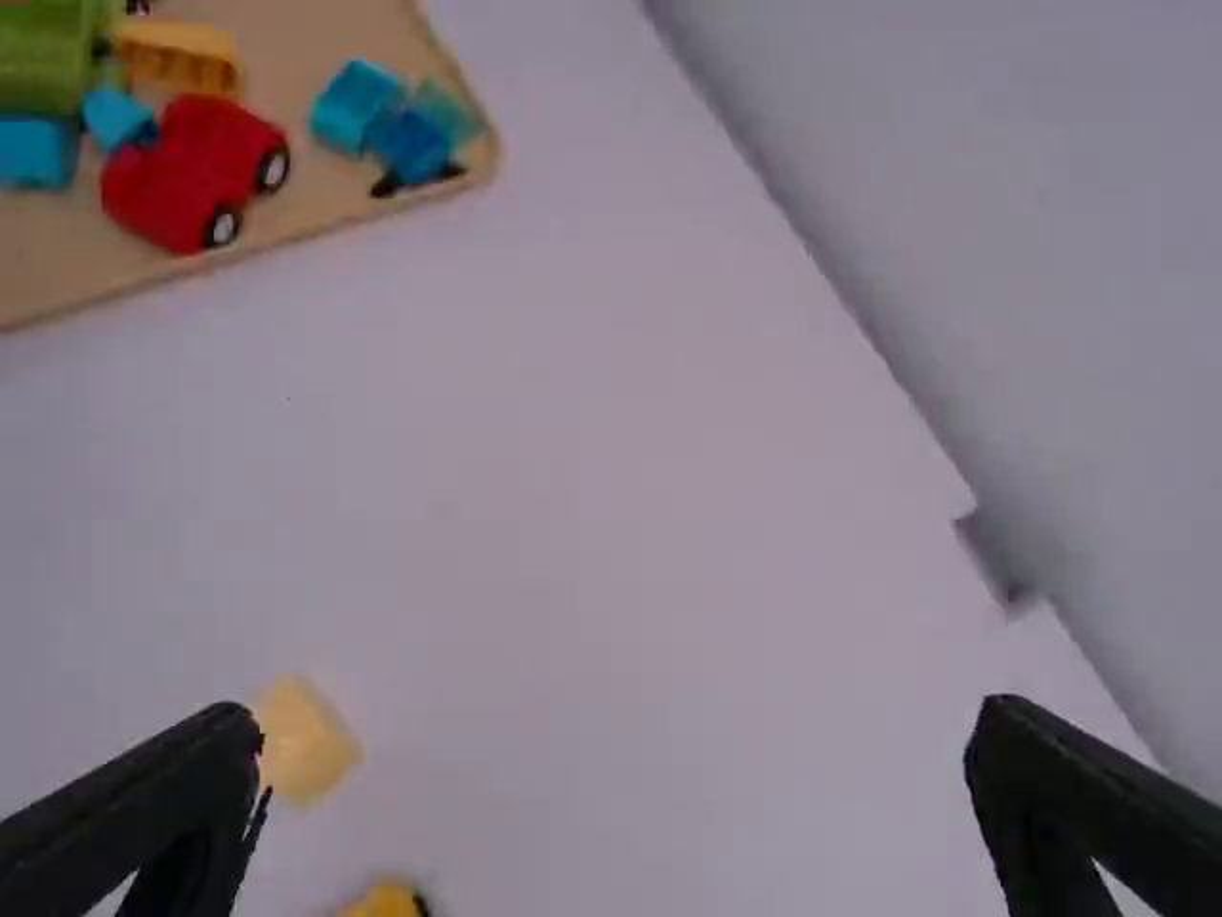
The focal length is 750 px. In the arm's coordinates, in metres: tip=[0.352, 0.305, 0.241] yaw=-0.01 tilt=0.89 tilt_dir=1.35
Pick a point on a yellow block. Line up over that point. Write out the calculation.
Yellow block: at (312, 749)
Where the gripper would land: (475, 778)
Error right in the image: about -0.072 m
Error up in the image: about 0.010 m
Image right, in the arm's axes = (cos(yaw), sin(yaw)) = (cos(-0.01), sin(-0.01)) = (1.000, -0.010)
Image up, in the arm's axes = (-sin(yaw), cos(yaw)) = (0.010, 1.000)
Move = error right * image right + error up * image up = -0.072 * (1.000, -0.010) + 0.010 * (0.010, 1.000) = (-0.072, 0.011) m
Goal = tip + move = (0.352, 0.305) + (-0.072, 0.011) = (0.280, 0.316) m
Length of the move = sqrt((-0.072)^2 + 0.011^2) = 0.073 m
Already lined up (within 0.02 m)? 0.073 >= 0.02, so no
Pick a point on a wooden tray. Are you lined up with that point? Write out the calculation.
Wooden tray: at (65, 258)
Where the gripper would land: (475, 778)
Error right in the image: about -0.227 m
Error up in the image: about 0.247 m
Image right, in the arm's axes = (cos(yaw), sin(yaw)) = (cos(-0.01), sin(-0.01)) = (1.000, -0.010)
Image up, in the arm's axes = (-sin(yaw), cos(yaw)) = (0.010, 1.000)
Move = error right * image right + error up * image up = -0.227 * (1.000, -0.010) + 0.247 * (0.010, 1.000) = (-0.225, 0.249) m
Goal = tip + move = (0.352, 0.305) + (-0.225, 0.249) = (0.127, 0.554) m
Length of the move = sqrt((-0.225)^2 + 0.249^2) = 0.336 m
Lined up (within 0.02 m)? 0.336 >= 0.02, so no
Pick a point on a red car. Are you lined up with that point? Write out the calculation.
Red car: at (180, 186)
Where the gripper would land: (475, 778)
Error right in the image: about -0.173 m
Error up in the image: about 0.281 m
Image right, in the arm's axes = (cos(yaw), sin(yaw)) = (cos(-0.01), sin(-0.01)) = (1.000, -0.010)
Image up, in the arm's axes = (-sin(yaw), cos(yaw)) = (0.010, 1.000)
Move = error right * image right + error up * image up = -0.173 * (1.000, -0.010) + 0.281 * (0.010, 1.000) = (-0.170, 0.283) m
Goal = tip + move = (0.352, 0.305) + (-0.170, 0.283) = (0.182, 0.588) m
Length of the move = sqrt((-0.170)^2 + 0.283^2) = 0.330 m
Lined up (within 0.02 m)? 0.330 >= 0.02, so no
